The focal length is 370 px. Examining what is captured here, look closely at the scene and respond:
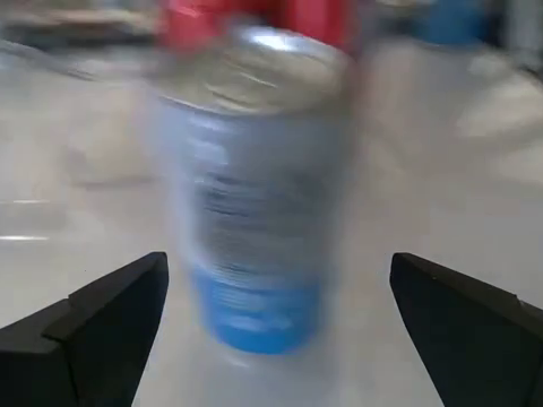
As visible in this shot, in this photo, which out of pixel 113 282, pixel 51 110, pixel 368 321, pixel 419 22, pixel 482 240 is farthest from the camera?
pixel 419 22

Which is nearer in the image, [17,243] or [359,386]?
[359,386]

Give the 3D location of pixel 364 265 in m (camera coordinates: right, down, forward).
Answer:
(0.052, 0.034, 0.207)

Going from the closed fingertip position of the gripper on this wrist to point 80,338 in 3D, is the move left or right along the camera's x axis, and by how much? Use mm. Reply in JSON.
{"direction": "left", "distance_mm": 37}

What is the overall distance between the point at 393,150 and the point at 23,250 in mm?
264

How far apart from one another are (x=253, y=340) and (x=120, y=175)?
0.17 meters

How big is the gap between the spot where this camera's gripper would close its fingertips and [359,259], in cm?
11.1

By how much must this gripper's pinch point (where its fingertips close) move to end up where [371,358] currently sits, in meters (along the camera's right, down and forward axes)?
(0.041, 0.051, 0.059)

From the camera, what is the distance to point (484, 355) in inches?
2.85

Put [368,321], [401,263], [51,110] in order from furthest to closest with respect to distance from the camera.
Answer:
[51,110]
[368,321]
[401,263]

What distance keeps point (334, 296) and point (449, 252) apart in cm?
7.4

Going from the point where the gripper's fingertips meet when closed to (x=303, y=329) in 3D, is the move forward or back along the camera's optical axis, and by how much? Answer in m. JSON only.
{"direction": "forward", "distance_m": 0.055}

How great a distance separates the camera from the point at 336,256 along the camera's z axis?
212mm

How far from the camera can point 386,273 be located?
0.20 m

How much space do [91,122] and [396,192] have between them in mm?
268

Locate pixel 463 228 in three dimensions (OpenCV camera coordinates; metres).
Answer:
(0.115, 0.015, 0.226)

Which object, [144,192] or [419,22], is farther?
[419,22]

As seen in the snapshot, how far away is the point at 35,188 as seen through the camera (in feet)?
0.85

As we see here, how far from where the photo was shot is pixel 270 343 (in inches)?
6.37

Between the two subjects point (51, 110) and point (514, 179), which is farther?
point (51, 110)

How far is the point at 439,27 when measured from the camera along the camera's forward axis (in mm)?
416

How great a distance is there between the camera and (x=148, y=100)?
355mm

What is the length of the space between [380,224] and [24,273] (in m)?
0.21

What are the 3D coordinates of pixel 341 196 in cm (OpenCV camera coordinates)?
(4.6, -0.5, 24.9)

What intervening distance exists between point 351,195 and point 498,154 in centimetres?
12.2

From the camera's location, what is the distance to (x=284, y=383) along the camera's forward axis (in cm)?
16.0

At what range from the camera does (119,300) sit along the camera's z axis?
0.244ft
